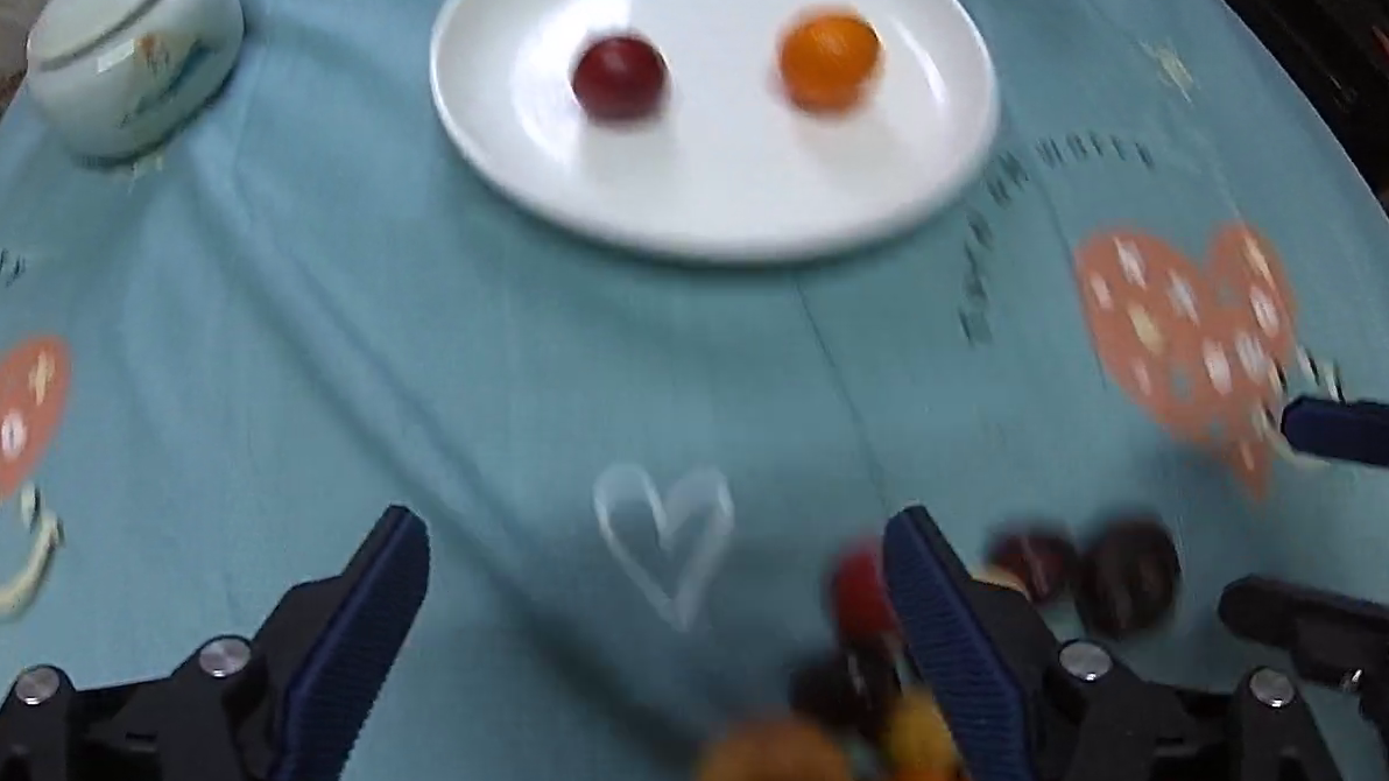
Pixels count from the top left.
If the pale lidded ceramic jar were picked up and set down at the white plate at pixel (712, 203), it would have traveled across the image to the right.
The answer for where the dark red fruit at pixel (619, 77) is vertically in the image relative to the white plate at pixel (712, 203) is up.
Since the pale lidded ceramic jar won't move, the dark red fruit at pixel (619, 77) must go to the left in the image to meet it.
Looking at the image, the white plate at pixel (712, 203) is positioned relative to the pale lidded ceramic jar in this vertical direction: down.
